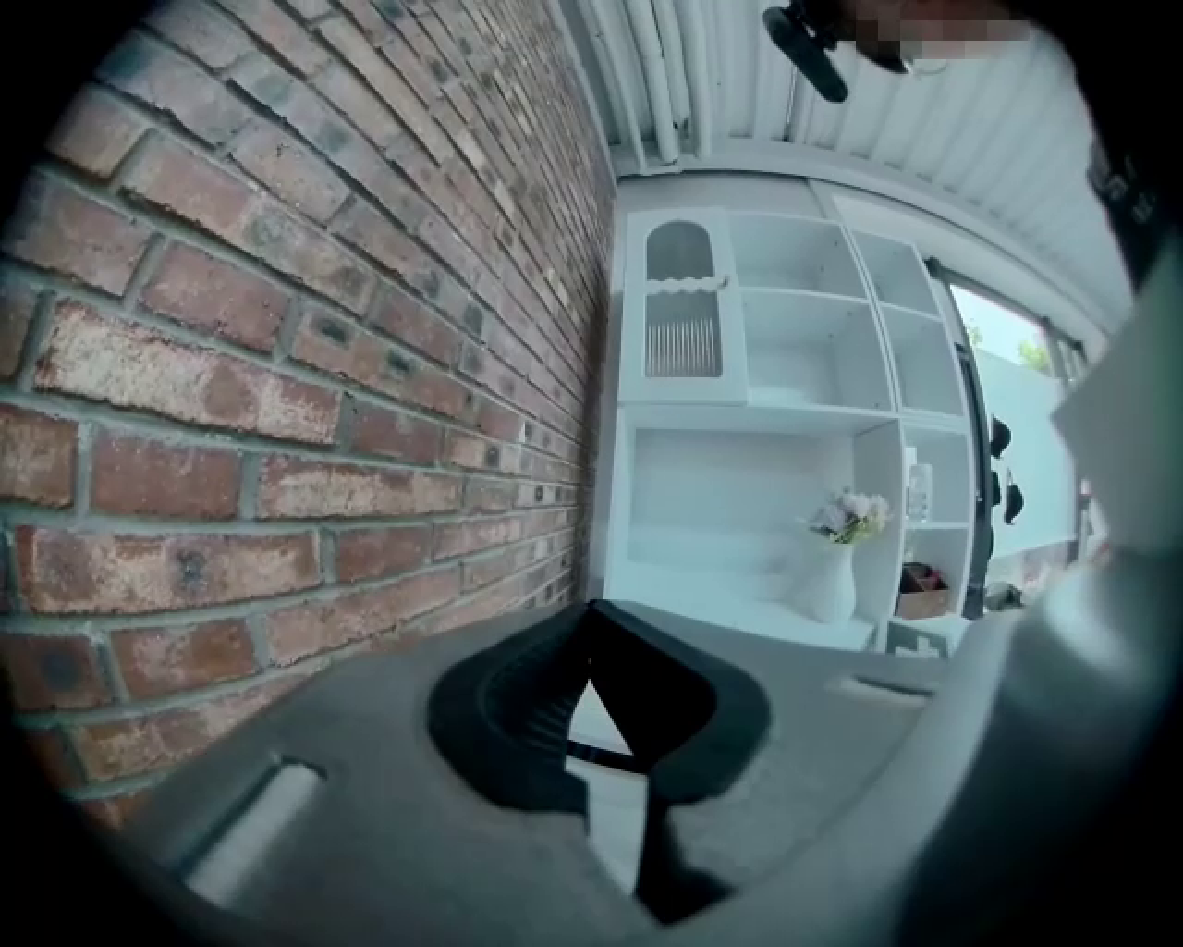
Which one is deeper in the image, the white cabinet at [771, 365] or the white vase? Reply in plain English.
The white cabinet lies farther out.

